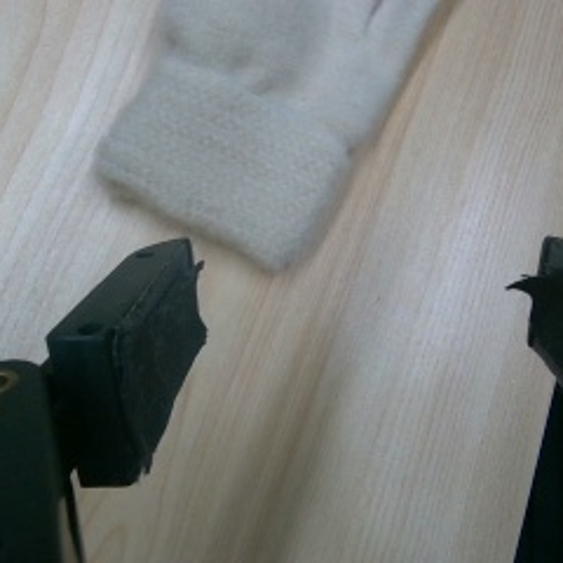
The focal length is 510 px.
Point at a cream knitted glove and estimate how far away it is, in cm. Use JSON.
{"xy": [254, 109], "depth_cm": 17.4}
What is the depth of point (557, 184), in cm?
20.6
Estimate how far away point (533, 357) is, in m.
0.189
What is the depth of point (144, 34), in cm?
19.3
